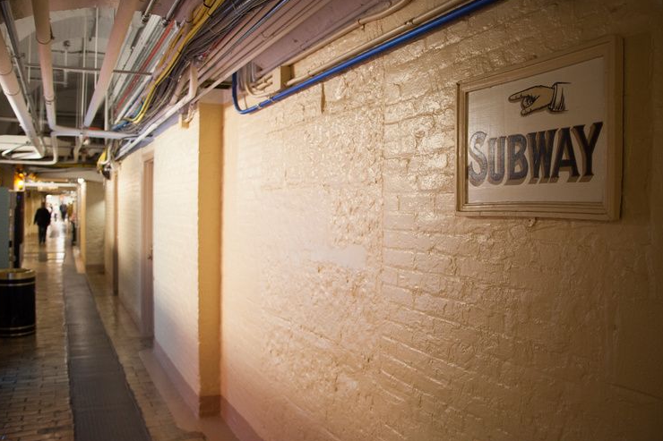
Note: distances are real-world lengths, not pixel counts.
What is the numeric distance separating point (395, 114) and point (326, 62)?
80cm

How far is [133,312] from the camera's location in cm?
825

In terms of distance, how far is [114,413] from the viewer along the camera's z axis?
458 cm

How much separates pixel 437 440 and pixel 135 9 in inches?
97.9

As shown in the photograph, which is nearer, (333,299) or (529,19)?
(529,19)

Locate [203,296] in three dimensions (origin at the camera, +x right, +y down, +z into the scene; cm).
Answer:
(-114, 68, 454)

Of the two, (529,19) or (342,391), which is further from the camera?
(342,391)

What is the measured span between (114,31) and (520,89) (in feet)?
7.75

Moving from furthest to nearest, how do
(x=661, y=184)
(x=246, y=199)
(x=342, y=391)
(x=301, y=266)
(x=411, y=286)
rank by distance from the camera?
1. (x=246, y=199)
2. (x=301, y=266)
3. (x=342, y=391)
4. (x=411, y=286)
5. (x=661, y=184)

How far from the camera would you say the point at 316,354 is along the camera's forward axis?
2.92 meters

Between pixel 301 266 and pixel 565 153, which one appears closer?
pixel 565 153

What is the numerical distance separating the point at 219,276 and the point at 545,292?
349cm

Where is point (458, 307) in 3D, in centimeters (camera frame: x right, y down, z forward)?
(46, 32, 186)

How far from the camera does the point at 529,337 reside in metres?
1.58

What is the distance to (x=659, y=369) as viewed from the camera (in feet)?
4.08

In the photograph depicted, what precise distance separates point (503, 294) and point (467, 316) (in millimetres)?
190

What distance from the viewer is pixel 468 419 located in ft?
5.89

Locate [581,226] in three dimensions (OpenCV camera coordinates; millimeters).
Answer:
(704, 18, 1435)

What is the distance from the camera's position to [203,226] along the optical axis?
14.9 feet

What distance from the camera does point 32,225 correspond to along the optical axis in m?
31.2

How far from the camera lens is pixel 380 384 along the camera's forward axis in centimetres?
231

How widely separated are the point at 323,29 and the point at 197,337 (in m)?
2.98

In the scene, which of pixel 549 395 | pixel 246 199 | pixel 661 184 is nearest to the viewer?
pixel 661 184
